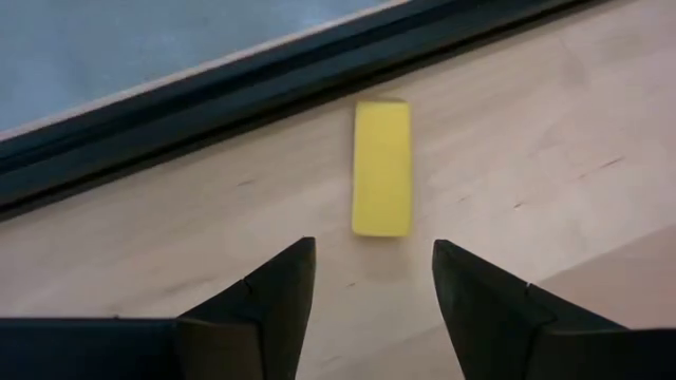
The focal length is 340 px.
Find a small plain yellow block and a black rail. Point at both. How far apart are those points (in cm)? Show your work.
Small plain yellow block: pixel (381, 167), depth ≈ 13.3 cm
Black rail: pixel (211, 100), depth ≈ 12.8 cm
Difference in the image plane ≈ 6.9 cm
Depth difference = 13.3 − 12.8 = 0.5 cm
Total distance = √(difference in the image plane² + depth difference²) = √(6.9² + 0.5²) = 6.9 cm
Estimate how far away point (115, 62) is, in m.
0.146
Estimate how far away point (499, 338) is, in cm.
6.9
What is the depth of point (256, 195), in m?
0.136
